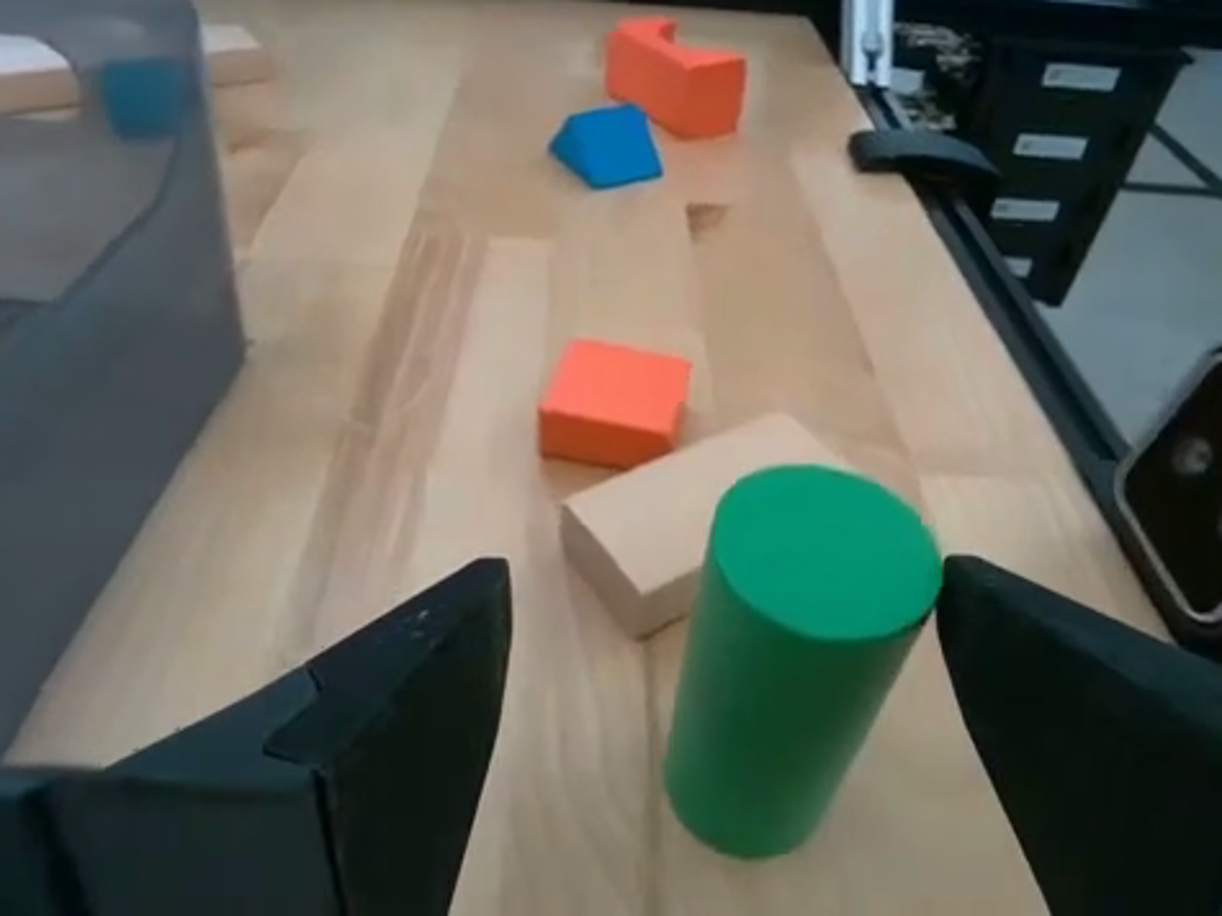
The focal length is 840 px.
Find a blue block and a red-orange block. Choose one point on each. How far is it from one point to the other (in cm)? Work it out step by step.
Blue block: pixel (605, 147), depth: about 30.2 cm
Red-orange block: pixel (613, 400), depth: about 19.3 cm
Offset in the image plane: about 10.0 cm
Depth offset = 30.2 - 19.3 = 10.9 cm
Total distance = sqrt(offset in the image plane^2 + depth offset^2) = sqrt(10.0^2 + 10.9^2) = 14.8 cm
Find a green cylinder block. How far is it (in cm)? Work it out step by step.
Position in the image: (796, 662)
Edges: (689, 640), (892, 685)
Span in pixels = sqrt((892 - 689)^2 + (685 - 640)^2) = 208 px
Real span: about 2.7 cm
Distance from the camera = focal length * real span / span in pixels = 840 * 2.7 / 208 = 10.9 cm
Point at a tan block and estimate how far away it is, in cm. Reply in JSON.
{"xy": [672, 536], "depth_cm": 16.6}
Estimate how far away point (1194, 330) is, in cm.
176.6
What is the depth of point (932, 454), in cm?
21.0
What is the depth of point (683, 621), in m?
0.167
